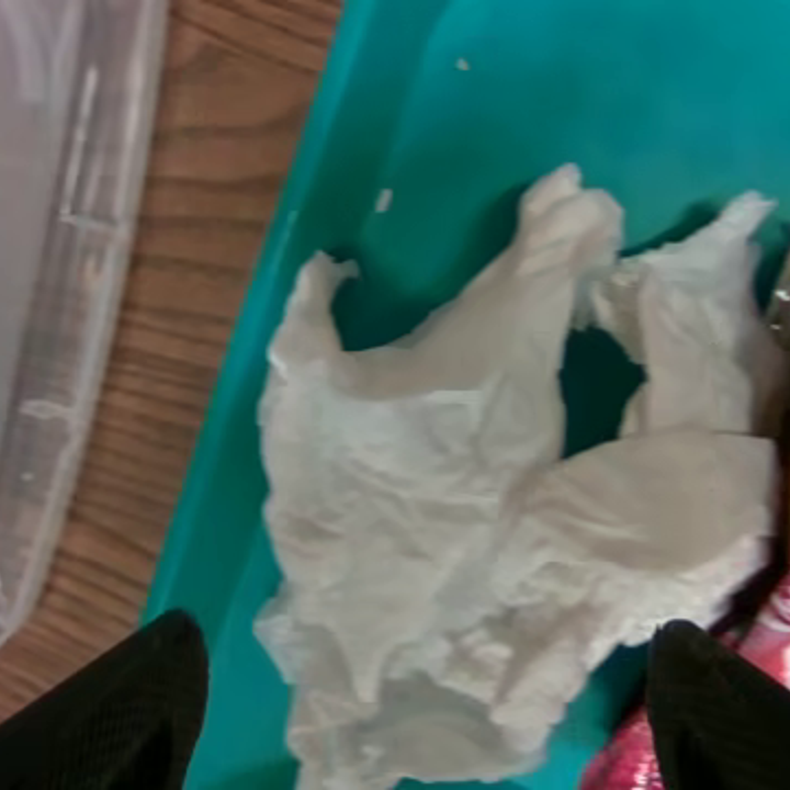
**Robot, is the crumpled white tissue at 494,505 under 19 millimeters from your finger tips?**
no

